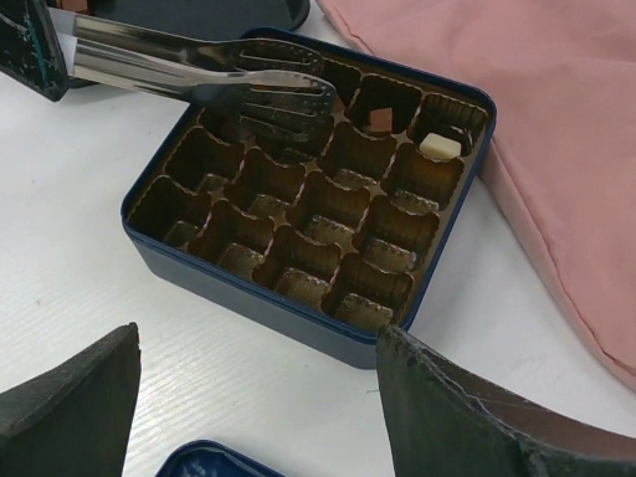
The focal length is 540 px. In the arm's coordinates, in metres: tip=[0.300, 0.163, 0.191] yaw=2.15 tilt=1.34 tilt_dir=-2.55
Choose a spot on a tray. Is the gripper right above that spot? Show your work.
Tray: pixel (288, 235)
Where the gripper would land: (279, 439)
Error right in the picture ~ 0.009 m
Error up in the picture ~ 0.112 m
Picture right, in the arm's axes = (cos(yaw), sin(yaw)) = (cos(2.15), sin(2.15)) = (-0.547, 0.837)
Picture up, in the arm's axes = (-sin(yaw), cos(yaw)) = (-0.837, -0.547)
Move = error right * picture right + error up * picture up = 0.009 * (-0.547, 0.837) + 0.112 * (-0.837, -0.547) = (-0.099, -0.054) m
New position = tip + move = (0.300, 0.163) + (-0.099, -0.054) = (0.201, 0.109) m
Distance to move = sqrt((-0.099)**2 + (-0.054)**2) = 0.113 m
Lined up (within 0.02 m)? 0.113 >= 0.02, so no
